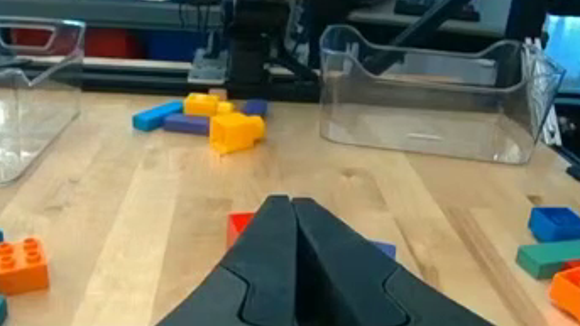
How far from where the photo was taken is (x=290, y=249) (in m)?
0.083

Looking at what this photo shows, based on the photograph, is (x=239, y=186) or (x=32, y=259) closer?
(x=32, y=259)

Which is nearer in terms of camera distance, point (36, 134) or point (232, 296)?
point (232, 296)

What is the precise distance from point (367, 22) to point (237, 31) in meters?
0.542

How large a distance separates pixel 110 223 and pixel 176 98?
0.991 ft

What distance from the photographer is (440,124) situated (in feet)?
1.962

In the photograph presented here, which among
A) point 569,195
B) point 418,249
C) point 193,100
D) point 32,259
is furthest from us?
point 193,100

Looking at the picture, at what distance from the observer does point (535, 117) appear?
0.584m

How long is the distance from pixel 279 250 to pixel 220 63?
2.353 feet

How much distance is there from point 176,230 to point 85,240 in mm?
68

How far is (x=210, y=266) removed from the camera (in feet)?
1.260

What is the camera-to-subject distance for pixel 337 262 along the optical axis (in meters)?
0.079

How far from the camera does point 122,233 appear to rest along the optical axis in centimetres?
40.6

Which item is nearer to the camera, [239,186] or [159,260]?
[159,260]

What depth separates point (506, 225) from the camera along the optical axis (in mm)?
475

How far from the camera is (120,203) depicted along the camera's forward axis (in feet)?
1.463

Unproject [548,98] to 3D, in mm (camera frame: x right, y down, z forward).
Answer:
(260, -66, 577)

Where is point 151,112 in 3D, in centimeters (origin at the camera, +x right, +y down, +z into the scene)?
(-15.5, -5.6, 59.4)

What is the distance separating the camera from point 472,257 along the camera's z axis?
42.8 centimetres

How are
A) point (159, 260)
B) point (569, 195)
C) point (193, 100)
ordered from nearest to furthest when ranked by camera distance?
1. point (159, 260)
2. point (569, 195)
3. point (193, 100)

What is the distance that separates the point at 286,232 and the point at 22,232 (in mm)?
368

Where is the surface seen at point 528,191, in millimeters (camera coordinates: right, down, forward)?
(222, 26, 540)

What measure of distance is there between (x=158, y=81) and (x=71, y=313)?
1.416ft
